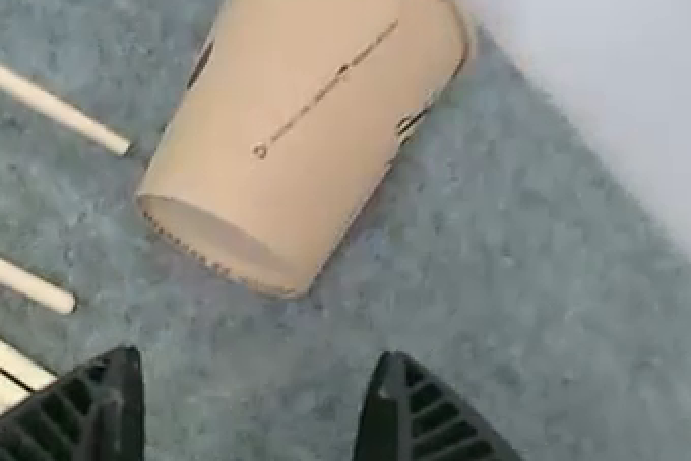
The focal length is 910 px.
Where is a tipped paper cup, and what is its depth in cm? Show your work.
Pixel: (307, 120)
Opposite edges: (208, 37), (391, 163)
Size in pixels = sqrt((391 - 208)^2 + (163 - 37)^2) = 222 px
Actual size ≈ 6.1 cm
Depth = focal length * actual size / size in pixels = 910 * 6.1 / 222 = 25.0 cm
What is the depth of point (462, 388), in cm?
29.9
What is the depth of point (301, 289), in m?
0.249
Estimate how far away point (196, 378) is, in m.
0.265
